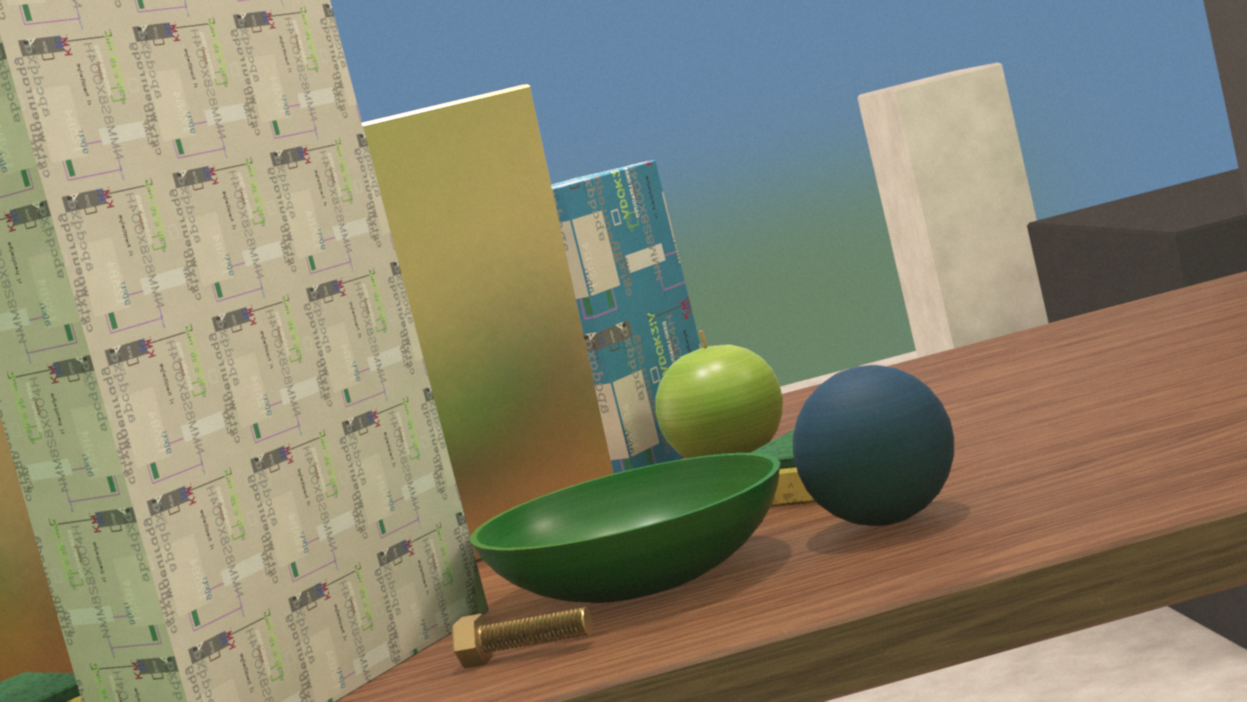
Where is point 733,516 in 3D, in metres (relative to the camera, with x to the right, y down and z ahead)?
(0.046, 0.069, 0.827)

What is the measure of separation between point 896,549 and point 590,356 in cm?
33.1

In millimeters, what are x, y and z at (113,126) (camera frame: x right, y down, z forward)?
(-193, -85, 746)

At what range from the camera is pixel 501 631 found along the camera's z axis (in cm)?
80.0

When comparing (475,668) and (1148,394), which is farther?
(1148,394)

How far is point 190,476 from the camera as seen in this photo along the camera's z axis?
75.2cm

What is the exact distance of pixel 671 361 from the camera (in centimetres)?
116.6

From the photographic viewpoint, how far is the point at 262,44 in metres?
0.822

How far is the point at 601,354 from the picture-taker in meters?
1.113

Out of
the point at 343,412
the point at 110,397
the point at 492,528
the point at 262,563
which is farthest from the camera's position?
the point at 492,528

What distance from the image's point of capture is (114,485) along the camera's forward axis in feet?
2.391

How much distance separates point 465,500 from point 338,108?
23.7 centimetres

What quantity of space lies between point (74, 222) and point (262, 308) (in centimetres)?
9.9

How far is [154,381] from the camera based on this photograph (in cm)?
74.4

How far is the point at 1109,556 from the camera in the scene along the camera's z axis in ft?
2.466

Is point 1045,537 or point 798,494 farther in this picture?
point 798,494

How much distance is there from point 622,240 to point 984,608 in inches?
17.64
